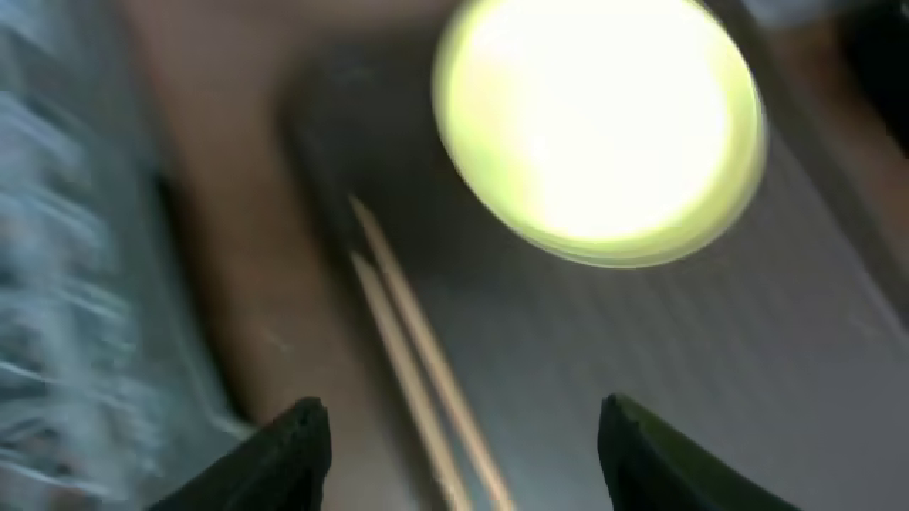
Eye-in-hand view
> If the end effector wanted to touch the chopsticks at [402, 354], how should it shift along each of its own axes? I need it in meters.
Left by 0.029 metres, down by 0.084 metres, forward by 0.129 metres.
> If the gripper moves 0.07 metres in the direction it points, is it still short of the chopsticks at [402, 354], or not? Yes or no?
Yes.
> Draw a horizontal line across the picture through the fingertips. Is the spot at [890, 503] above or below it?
Below.
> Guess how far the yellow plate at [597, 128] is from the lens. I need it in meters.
~0.281 metres.
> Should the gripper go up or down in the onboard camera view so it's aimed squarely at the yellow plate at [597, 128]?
Up.
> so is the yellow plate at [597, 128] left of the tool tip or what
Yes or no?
No.
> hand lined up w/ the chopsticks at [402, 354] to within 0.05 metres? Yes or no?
No.
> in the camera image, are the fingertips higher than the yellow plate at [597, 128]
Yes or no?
No.
